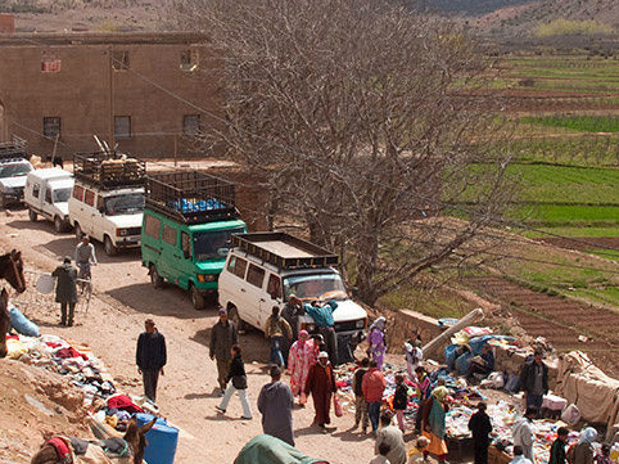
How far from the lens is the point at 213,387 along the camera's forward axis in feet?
57.3

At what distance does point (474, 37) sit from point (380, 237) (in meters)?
13.5

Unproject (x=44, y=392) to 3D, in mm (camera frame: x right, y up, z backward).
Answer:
(-3326, -2011, -13913)

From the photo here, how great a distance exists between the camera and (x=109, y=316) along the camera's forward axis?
21.3 metres

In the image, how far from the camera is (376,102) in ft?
106

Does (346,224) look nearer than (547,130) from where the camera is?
Yes

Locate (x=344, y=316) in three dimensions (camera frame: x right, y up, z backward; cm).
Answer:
(60, -145, -1909)

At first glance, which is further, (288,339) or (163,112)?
(163,112)

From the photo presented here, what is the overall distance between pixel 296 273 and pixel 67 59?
75.0 feet

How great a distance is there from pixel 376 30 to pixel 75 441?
29816 mm

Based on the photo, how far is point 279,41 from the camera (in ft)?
122

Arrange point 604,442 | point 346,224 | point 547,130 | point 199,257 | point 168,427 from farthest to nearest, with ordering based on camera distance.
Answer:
1. point 547,130
2. point 346,224
3. point 199,257
4. point 604,442
5. point 168,427

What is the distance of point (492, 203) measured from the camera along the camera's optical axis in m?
30.2

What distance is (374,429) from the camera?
15.8 metres

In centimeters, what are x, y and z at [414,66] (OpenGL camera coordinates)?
(320, 507, -3388)

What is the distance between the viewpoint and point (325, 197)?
101 ft

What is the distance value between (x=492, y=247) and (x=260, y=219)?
7.59 metres

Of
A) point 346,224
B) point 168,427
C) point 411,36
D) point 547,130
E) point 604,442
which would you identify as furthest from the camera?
point 547,130

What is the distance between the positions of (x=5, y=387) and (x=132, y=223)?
1372cm

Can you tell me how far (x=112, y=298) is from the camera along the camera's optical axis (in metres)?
23.5

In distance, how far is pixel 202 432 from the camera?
15.1 m

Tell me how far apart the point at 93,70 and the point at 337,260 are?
71.1 ft

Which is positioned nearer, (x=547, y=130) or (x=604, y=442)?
(x=604, y=442)
